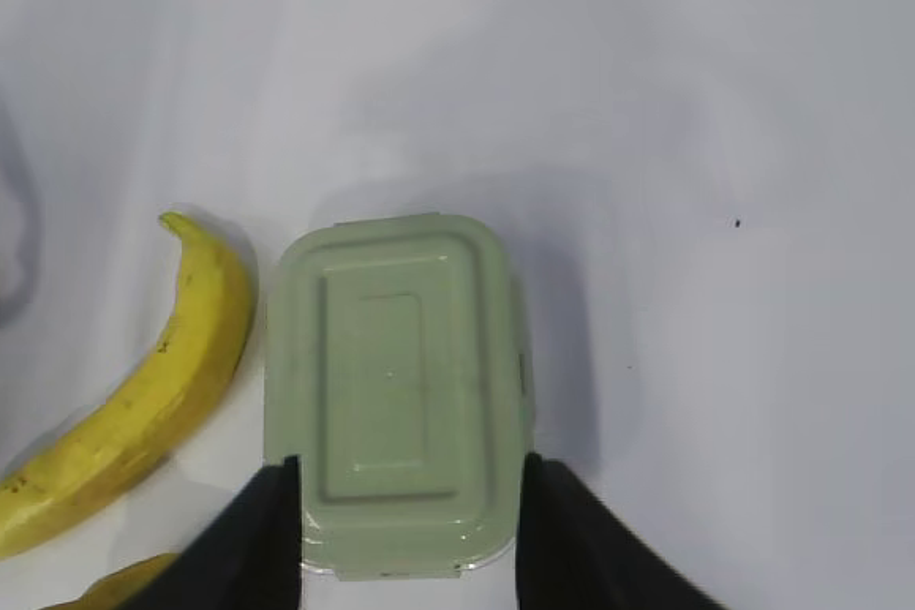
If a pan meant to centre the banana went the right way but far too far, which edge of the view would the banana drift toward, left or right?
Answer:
Right
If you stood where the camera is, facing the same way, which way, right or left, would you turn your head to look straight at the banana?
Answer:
Left
